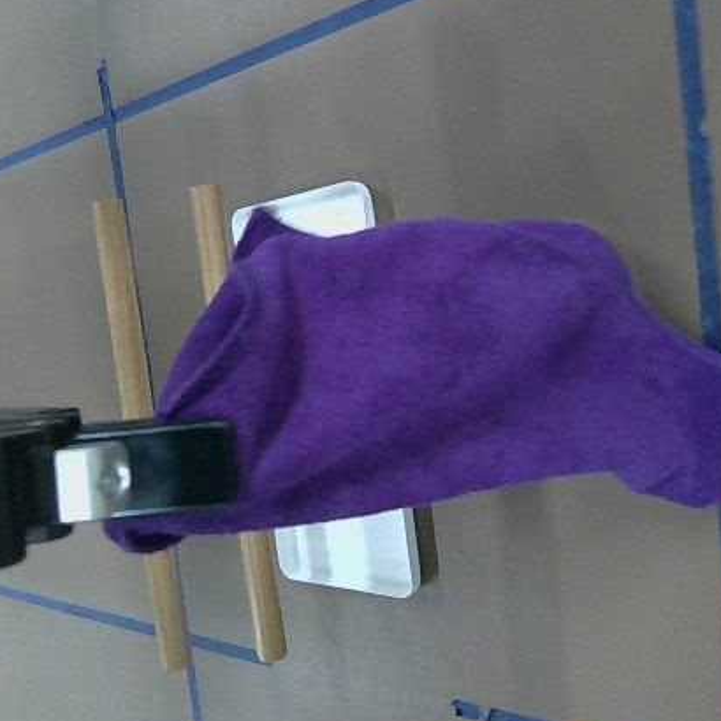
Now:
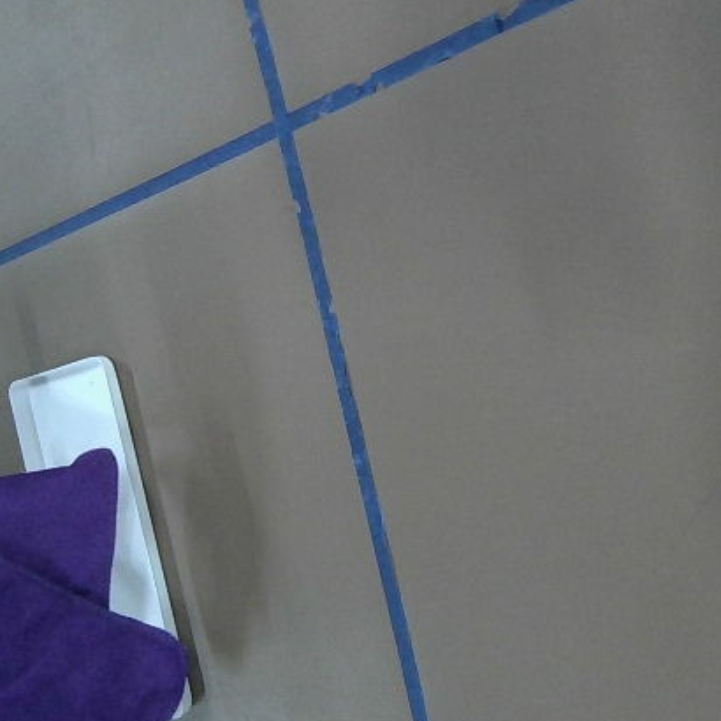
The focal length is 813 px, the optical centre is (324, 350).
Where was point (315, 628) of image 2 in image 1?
[606, 515]
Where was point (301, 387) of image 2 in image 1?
[638, 226]
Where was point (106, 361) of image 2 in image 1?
[360, 187]
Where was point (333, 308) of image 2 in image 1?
[706, 125]
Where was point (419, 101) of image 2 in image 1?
out of view
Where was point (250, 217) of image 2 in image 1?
[598, 5]
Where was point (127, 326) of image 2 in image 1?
[396, 146]
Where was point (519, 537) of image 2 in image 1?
out of view
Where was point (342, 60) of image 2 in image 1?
out of view
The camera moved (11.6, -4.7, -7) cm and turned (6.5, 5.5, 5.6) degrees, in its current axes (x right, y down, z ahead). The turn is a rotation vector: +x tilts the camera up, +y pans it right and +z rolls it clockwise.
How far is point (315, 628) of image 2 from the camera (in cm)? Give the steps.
Same point in image 1: (606, 515)
Lens distortion: small
Without the rotation = (606, 515) rotated by (-6.5, -5.5, -5.6) degrees = (547, 582)
Disparity in x = 547 - 315 = 232 px
Pixels from centre = 547 - 324 = 223 px
Depth = (focal length * move right - pixels from centre * move ahead) / disparity = (813 * 11.6 - 223 * (-7)) / 232 = (9430.8 - (-1561)) / 232 = 10991.8 / 232 = 47.4 cm
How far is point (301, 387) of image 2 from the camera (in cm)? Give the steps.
Same point in image 1: (638, 226)
Lens distortion: small
Without the rotation = (638, 226) rotated by (-6.5, -5.5, -5.6) degrees = (540, 296)
Disparity in x = 540 - 301 = 239 px
Pixels from centre = 540 - 324 = 216 px
Depth = (focal length * move right - pixels from centre * move ahead) / disparity = (813 * 11.6 - 216 * (-7)) / 239 = (9430.8 - (-1512)) / 239 = 10942.8 / 239 = 45.8 cm
